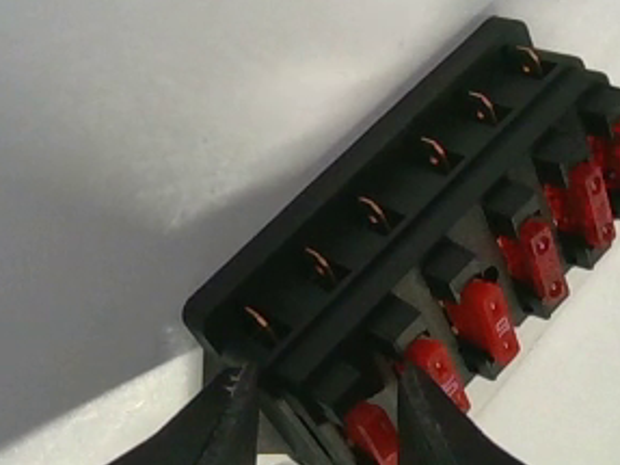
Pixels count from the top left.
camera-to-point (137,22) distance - 13.3 cm
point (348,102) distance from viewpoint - 16.3 cm
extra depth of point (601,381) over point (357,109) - 9.3 cm
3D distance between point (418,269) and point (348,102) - 3.7 cm
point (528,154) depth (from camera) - 15.6 cm
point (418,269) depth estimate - 14.7 cm
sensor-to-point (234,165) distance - 15.1 cm
